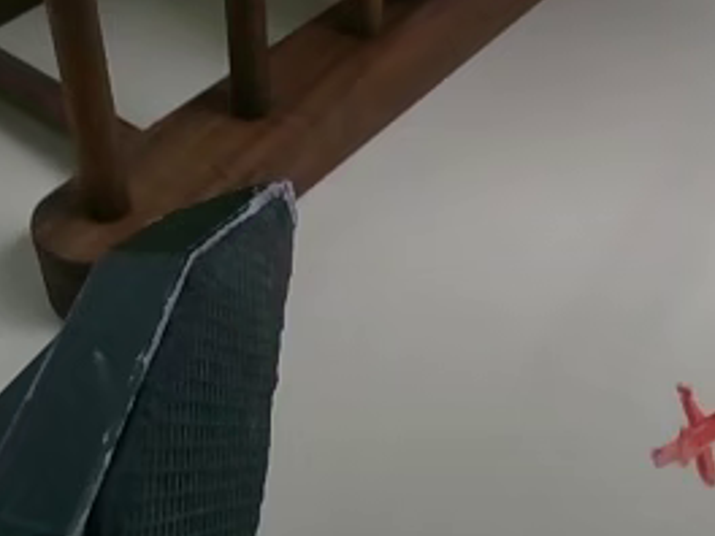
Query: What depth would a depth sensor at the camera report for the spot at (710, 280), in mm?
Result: I'd estimate 217 mm.
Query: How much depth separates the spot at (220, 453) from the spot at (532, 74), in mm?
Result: Looks like 179 mm.
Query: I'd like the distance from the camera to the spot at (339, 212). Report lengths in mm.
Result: Maybe 231 mm.
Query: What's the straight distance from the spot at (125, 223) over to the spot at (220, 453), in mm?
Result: Estimated: 124 mm.
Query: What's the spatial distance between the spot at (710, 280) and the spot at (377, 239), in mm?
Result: That's roughly 69 mm.
